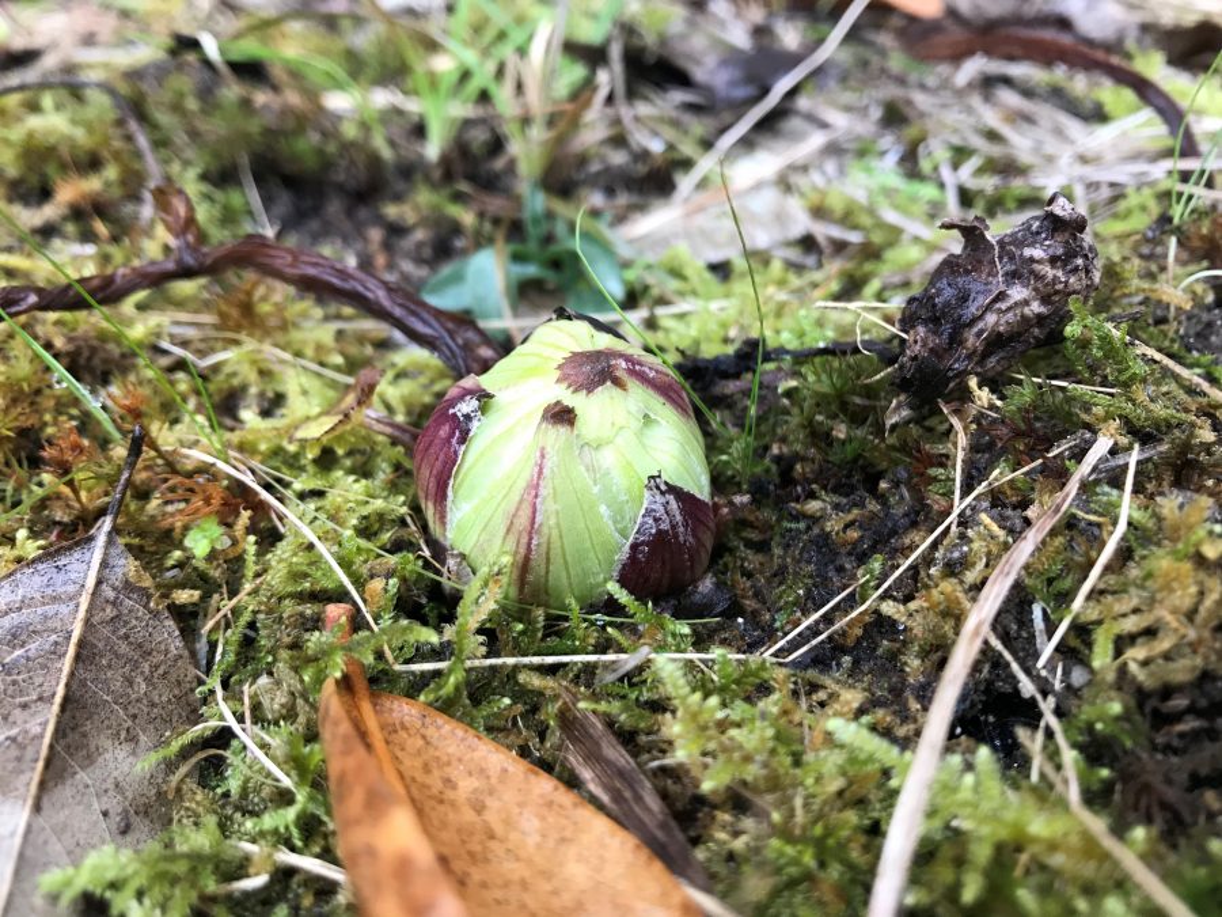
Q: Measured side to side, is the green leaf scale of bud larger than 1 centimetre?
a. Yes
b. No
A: a
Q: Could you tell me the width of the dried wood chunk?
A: 2 centimetres.
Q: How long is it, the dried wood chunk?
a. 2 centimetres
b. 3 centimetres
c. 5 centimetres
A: b
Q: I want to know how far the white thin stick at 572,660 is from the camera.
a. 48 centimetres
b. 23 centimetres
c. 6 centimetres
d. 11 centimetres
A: d
